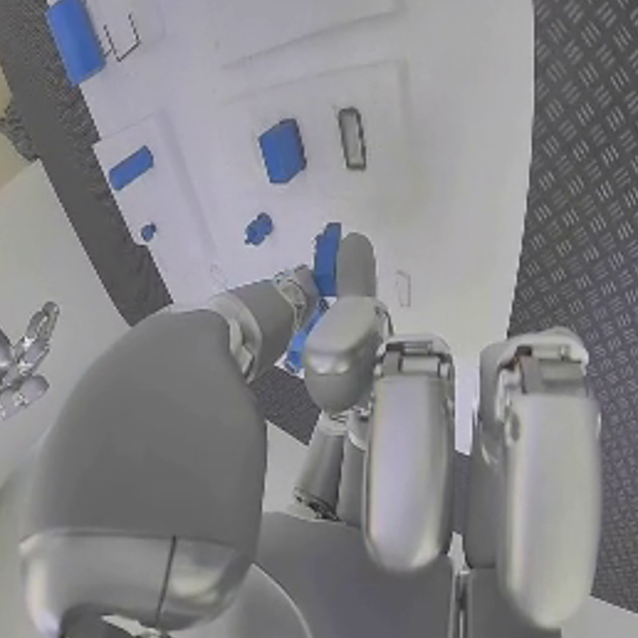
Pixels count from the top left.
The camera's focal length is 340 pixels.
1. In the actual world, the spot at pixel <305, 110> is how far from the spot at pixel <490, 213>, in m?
They're about 0.094 m apart.
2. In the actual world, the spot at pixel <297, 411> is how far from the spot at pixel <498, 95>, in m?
They're about 0.341 m apart.
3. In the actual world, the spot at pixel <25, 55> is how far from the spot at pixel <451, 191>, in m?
They're about 0.533 m apart.
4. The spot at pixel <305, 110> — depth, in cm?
15.2 cm, roughly.
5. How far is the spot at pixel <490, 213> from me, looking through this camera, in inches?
5.3 in, roughly.
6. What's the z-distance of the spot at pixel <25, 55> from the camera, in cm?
That's 29.0 cm.
